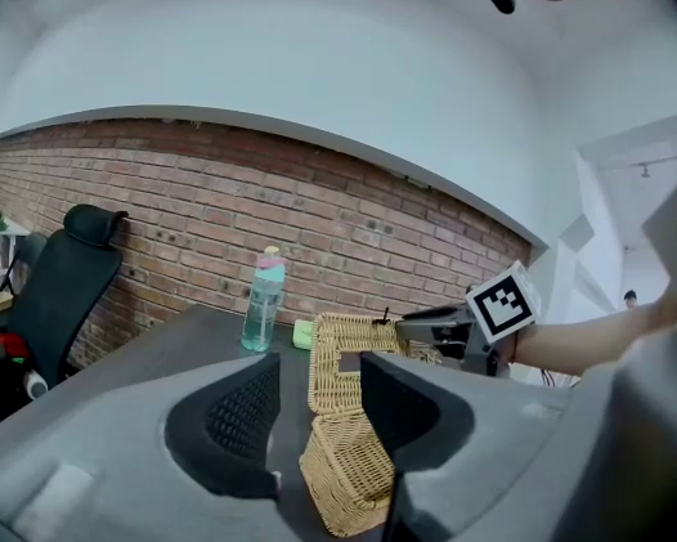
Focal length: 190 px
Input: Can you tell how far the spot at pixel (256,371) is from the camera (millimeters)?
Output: 89 mm
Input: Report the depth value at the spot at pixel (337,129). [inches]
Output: 21.3 in
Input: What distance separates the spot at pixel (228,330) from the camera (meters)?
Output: 0.522 m
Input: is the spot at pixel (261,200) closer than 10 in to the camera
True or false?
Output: false
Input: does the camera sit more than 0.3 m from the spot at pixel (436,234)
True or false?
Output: true
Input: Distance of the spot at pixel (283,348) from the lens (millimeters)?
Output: 530 mm
